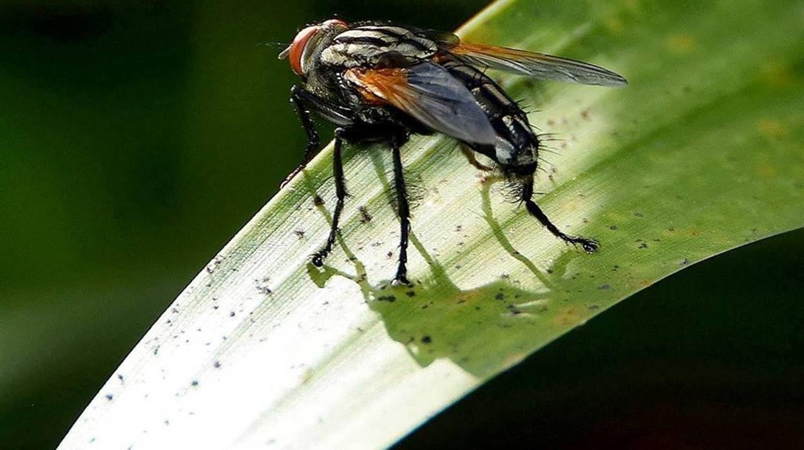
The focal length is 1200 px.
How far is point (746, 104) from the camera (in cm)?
4.2
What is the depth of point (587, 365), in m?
0.050
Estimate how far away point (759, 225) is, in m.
0.040
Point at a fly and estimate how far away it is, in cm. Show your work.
Position in the image: (421, 104)
Opposite edges: (279, 55), (624, 84)
Size in the image = √((624 - 279)² + (84 - 55)²) = 346 px
Physical size ≈ 1.3 cm
Distance = focal length × physical size / size in the image = 1200 × 1.3 / 346 = 4.5 cm
